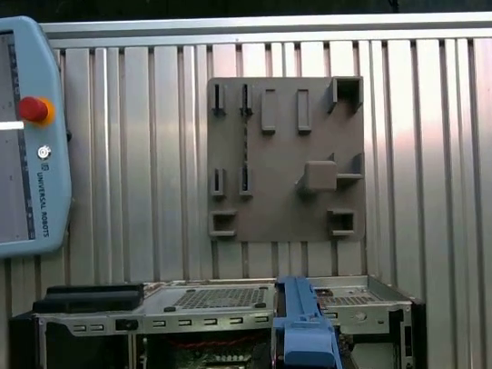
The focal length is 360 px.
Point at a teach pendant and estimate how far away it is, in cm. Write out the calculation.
Location: (22, 138)
Endpoints: (30, 19), (30, 254)
Size in pixels = 254 - 19 = 235 px
True size: about 28.8 cm
Depth = focal length * true size / size in pixels = 360 * 28.8 / 235 = 44.1 cm
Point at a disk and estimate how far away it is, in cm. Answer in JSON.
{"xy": [303, 348], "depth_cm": 12.4}
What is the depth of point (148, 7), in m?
1.305
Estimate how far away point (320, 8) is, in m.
1.313
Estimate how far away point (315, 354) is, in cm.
12.3
